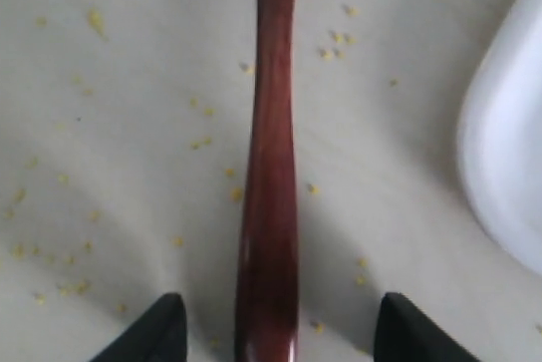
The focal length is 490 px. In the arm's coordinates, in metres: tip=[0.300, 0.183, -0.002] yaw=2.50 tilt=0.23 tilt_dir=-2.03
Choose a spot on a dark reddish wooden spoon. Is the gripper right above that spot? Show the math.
Dark reddish wooden spoon: at (266, 310)
Spot straight below the gripper: (283, 323)
Error right in the image ≈ -0.005 m
Error up in the image ≈ 0.003 m
Image right, in the arm's axes = (cos(yaw), sin(yaw)) = (cos(2.50), sin(2.50)) = (-0.801, 0.598)
Image up, in the arm's axes = (-sin(yaw), cos(yaw)) = (-0.598, -0.801)
Move = error right × image right + error up × image up = -0.005 × (-0.801, 0.598) + 0.003 × (-0.598, -0.801) = (0.002, -0.005) m
Target = tip + move = (0.300, 0.183) + (0.002, -0.005) = (0.302, 0.178) m
Distance to move = √(0.002² + (-0.005)²) = 0.005 m
Lined up (within 0.02 m)? 0.005 < 0.02, so yes
